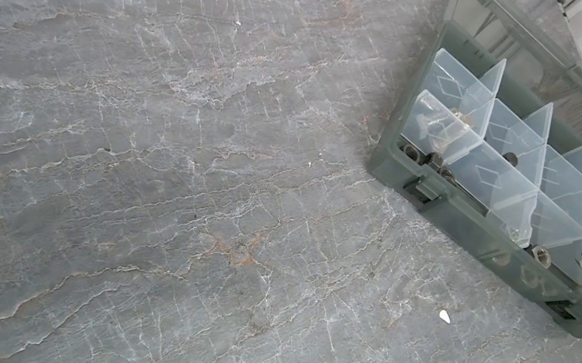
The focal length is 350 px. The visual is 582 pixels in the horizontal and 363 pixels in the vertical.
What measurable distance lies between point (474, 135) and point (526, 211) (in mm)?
85

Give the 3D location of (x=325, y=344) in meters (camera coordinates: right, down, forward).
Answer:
(0.027, 0.120, 0.266)

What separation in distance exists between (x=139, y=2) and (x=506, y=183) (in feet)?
1.228

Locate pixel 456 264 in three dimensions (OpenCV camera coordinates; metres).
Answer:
(0.163, 0.078, 0.344)

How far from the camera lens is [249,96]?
0.323 m

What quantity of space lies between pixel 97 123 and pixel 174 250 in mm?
106

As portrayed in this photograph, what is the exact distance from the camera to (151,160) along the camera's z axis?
267 millimetres

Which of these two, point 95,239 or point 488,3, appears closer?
point 95,239

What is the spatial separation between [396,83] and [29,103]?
34.6cm

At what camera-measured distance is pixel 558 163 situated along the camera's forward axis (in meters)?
0.380

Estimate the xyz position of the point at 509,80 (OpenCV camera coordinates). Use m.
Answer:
(0.247, -0.106, 0.412)

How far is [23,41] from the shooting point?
26.3 centimetres

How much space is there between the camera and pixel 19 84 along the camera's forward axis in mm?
251

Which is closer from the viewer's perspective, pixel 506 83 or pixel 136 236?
pixel 136 236

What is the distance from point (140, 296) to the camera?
0.755ft

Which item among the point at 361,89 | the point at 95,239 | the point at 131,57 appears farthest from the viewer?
the point at 361,89

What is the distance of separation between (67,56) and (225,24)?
0.139 metres

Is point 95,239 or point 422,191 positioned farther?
point 422,191

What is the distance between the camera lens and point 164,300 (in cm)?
23.5

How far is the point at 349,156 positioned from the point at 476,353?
20.8 cm

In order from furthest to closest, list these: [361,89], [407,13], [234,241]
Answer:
[407,13] > [361,89] > [234,241]

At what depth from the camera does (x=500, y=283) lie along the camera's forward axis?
0.357m

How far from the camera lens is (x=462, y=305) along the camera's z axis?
329 mm
